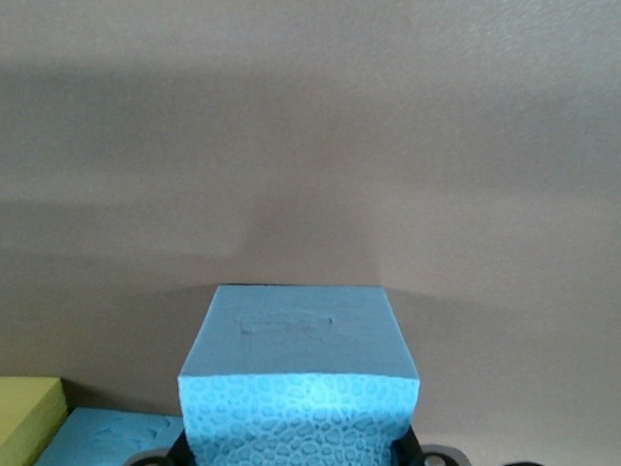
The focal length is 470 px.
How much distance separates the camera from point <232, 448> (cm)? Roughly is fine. Its depth is about 12 centimeters.
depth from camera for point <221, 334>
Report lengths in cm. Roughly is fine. That's 13 centimeters.
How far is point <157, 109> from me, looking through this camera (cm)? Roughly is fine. It's 15 centimeters away.
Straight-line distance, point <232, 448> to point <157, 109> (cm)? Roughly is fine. That's roughly 10 centimeters.
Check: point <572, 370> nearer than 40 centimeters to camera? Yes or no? Yes
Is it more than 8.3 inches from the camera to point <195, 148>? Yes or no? No
